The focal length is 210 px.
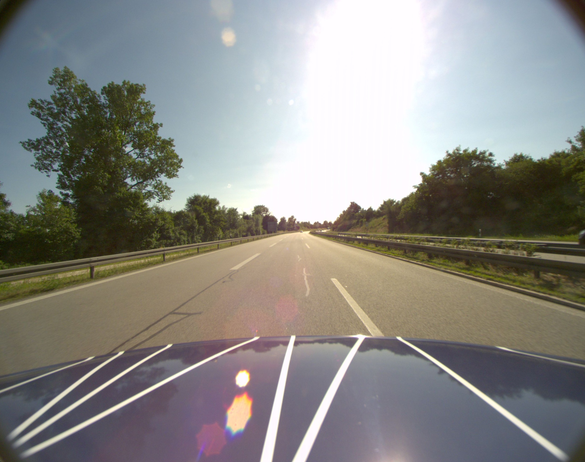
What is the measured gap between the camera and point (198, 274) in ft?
27.0

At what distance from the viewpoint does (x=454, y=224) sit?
108ft

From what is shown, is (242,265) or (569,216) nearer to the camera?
(242,265)

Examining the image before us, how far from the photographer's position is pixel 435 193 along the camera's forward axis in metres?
35.7

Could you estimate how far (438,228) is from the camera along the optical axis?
119 feet

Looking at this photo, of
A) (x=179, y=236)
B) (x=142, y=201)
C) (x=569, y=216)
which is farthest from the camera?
(x=179, y=236)

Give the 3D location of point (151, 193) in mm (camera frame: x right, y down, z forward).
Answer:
(-30784, -8615, 44350)

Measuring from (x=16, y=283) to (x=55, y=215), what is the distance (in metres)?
27.0

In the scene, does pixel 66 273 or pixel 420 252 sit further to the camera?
pixel 420 252

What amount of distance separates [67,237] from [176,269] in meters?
26.0

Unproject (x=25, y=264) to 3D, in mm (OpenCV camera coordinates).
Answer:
(-27529, 3172, 21120)

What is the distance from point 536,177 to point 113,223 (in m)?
60.8

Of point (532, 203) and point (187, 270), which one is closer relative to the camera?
point (187, 270)

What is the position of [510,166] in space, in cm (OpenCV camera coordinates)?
(3020, -930, 2864)

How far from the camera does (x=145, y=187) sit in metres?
42.9

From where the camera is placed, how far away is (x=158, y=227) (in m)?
34.8

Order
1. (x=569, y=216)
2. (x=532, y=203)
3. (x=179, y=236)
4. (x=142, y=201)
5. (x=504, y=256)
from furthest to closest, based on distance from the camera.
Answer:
(x=179, y=236), (x=142, y=201), (x=532, y=203), (x=569, y=216), (x=504, y=256)

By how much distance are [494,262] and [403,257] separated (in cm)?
455

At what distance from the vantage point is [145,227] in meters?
33.0

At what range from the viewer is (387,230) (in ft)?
181

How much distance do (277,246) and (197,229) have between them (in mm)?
32848

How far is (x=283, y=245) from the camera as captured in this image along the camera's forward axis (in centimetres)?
2291

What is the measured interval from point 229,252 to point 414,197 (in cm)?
4253
